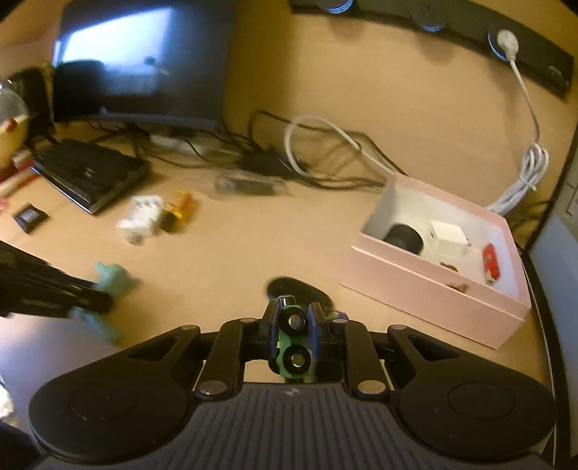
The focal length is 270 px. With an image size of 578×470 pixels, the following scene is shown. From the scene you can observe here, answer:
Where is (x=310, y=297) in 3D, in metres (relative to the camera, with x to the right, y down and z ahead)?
(0.017, 0.049, 0.257)

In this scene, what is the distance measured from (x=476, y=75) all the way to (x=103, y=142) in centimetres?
82.3

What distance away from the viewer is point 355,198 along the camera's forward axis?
0.435 metres

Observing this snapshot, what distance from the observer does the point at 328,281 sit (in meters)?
0.283

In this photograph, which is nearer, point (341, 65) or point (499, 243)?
point (499, 243)

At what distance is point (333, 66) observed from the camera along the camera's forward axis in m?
0.379

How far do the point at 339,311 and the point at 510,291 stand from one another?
20.7cm

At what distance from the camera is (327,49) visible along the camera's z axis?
364 millimetres

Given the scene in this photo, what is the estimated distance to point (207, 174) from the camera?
0.453m

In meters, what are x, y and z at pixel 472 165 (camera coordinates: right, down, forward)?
(0.302, -0.138, 0.364)

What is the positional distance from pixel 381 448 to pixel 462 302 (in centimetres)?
22.5

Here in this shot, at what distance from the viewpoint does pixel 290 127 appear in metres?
0.409

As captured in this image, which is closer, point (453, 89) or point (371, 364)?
point (371, 364)

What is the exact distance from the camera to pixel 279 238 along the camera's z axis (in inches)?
13.00

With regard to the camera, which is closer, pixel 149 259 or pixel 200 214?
pixel 149 259

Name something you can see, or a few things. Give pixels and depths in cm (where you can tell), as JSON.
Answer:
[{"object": "green toy car", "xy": [294, 338], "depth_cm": 11.8}, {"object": "fob", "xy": [299, 289]}, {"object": "pink box", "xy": [433, 285], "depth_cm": 22.0}]

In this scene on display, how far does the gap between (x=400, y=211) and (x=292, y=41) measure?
1.158 feet

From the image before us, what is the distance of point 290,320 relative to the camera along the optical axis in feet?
0.399
